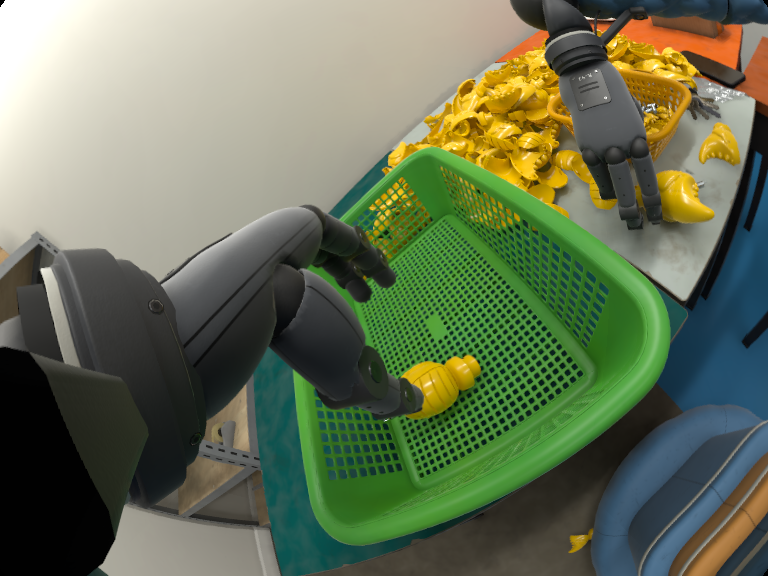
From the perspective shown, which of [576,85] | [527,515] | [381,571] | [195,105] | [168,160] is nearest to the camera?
[576,85]

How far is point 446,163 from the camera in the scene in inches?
12.39

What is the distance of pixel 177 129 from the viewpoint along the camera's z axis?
1.674 ft

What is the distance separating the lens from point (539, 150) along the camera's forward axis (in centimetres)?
33.8

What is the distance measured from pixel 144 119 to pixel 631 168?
97.5 cm

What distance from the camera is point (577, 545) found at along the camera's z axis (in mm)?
428

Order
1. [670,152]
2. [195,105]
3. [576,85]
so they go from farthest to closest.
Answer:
[195,105], [670,152], [576,85]

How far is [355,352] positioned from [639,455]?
76.5 cm

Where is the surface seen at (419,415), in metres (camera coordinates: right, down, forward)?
(0.031, 0.113, 0.235)

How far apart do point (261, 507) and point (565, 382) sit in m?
1.69

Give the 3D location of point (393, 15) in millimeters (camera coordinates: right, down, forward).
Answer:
(25, -727, 520)

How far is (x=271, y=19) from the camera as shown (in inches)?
17.32

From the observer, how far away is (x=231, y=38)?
1.424 feet

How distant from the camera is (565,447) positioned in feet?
0.36

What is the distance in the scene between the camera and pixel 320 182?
73.6 centimetres

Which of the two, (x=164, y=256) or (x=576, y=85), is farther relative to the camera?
(x=164, y=256)

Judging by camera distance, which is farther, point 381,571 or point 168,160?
point 381,571

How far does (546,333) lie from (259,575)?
5.832ft

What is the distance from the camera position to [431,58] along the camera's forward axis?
62.2cm

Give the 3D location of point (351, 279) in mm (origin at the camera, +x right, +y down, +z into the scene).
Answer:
(-23, -6, 203)

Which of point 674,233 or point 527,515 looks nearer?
point 674,233

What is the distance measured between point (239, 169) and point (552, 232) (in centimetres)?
72.4

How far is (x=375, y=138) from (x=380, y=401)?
0.76m
